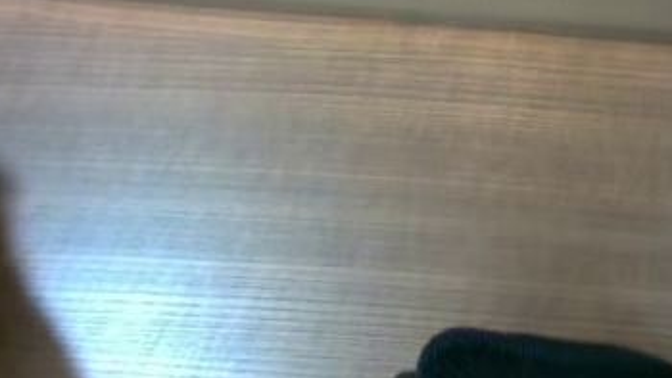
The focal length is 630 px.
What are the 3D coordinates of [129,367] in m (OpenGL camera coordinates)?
(-0.070, -0.062, -0.232)

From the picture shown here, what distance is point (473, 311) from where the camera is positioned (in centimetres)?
21.4

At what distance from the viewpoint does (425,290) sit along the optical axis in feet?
0.720

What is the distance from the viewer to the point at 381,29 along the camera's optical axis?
25.3 cm

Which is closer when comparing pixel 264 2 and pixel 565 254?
pixel 565 254

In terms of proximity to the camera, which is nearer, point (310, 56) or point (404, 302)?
point (404, 302)

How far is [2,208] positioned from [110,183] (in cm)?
4.1

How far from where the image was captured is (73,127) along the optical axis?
0.265 meters

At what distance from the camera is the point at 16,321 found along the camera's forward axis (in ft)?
0.805

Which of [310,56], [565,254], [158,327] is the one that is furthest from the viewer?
[310,56]

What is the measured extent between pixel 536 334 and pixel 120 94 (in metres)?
0.186

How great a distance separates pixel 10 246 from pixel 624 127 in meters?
0.235

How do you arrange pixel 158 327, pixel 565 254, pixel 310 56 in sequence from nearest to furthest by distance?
pixel 565 254, pixel 158 327, pixel 310 56

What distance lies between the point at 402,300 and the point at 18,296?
139mm

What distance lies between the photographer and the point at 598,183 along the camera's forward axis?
21.8cm

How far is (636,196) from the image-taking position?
214mm

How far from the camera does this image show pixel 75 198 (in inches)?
10.08

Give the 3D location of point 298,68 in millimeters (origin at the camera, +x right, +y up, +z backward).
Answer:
(-14, 48, -255)

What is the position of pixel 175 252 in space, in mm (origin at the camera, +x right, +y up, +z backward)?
(-57, -23, -242)

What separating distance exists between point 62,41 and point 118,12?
2.5cm

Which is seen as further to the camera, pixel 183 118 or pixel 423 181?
pixel 183 118

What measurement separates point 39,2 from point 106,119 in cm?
6.6

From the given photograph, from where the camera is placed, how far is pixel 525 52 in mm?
239
